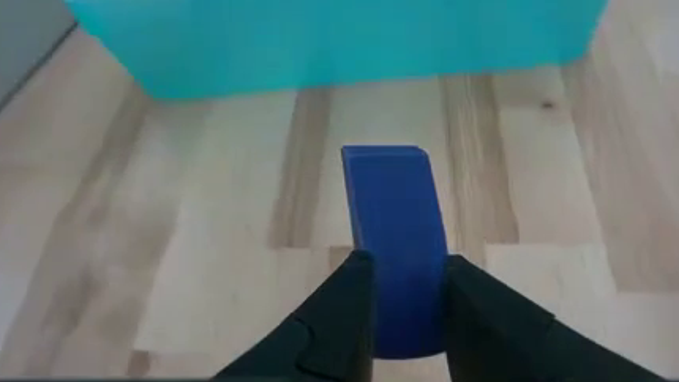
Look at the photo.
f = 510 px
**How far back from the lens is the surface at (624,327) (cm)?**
16.3 centimetres

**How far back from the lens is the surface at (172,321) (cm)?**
19.6 centimetres

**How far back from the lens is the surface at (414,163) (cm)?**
11.9 centimetres

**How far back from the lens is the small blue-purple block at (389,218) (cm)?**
11.2 centimetres

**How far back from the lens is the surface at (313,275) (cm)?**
19.8 centimetres

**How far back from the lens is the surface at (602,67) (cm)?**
24.5 centimetres

